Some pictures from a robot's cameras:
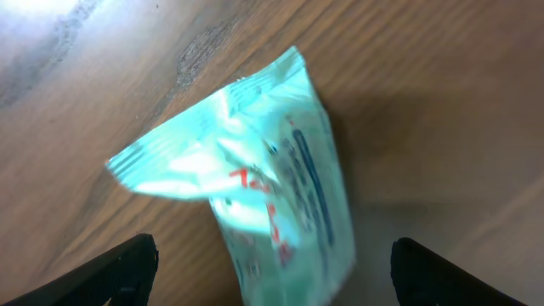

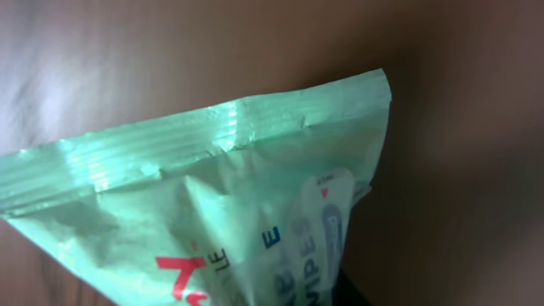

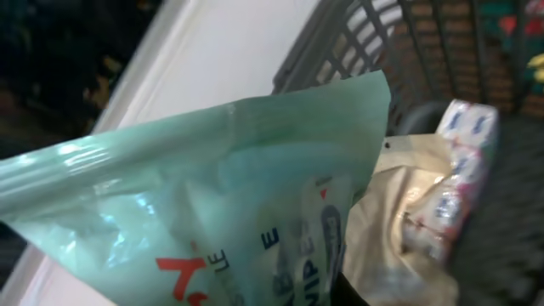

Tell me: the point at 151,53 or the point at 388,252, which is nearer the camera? the point at 388,252
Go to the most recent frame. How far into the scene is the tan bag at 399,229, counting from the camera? 0.318 m
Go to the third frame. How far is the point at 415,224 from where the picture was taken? 0.318 m
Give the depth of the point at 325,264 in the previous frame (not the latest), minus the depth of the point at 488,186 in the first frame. -0.102 m
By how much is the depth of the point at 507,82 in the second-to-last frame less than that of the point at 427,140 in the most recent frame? 0.162 m
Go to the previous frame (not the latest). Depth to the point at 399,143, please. 0.167 m
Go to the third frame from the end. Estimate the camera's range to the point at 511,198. 0.179 m
